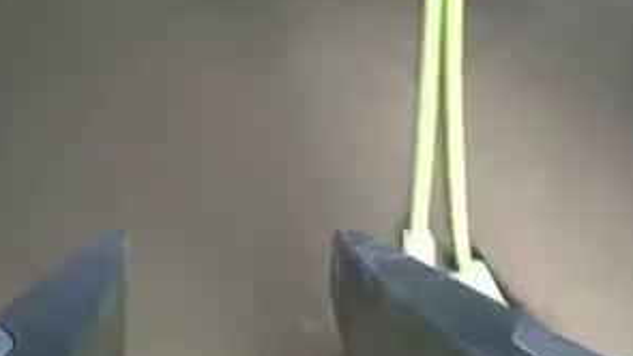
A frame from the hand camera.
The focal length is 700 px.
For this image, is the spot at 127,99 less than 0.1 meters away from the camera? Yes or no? No.
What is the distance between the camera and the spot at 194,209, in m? Approx. 0.260 meters.
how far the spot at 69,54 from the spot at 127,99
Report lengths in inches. Approx. 1.0 inches.
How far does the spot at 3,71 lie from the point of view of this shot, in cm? Approx. 23.7 centimeters.
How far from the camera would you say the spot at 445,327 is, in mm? Approx. 77 millimeters.
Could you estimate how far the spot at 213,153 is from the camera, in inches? Approx. 9.9 inches.
